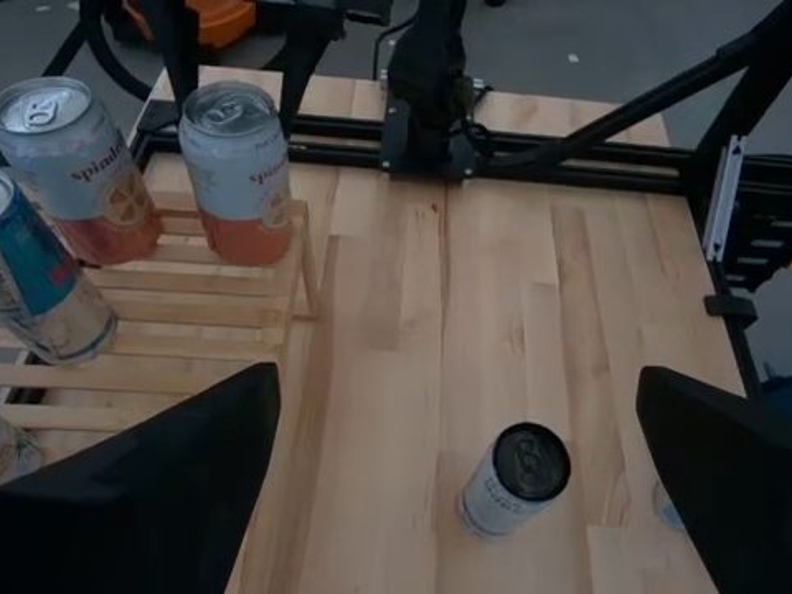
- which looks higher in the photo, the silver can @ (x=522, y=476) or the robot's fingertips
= the robot's fingertips
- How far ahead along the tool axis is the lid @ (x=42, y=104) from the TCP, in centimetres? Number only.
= 23.6
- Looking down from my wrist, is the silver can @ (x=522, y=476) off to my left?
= nope
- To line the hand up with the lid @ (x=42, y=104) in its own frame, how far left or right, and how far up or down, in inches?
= left 9.3 and up 2.3
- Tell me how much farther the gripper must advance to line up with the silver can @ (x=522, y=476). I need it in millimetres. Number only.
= 198
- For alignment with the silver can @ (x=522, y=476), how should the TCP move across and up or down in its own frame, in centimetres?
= right 5.4 and down 17.5
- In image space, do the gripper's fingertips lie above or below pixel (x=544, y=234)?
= below
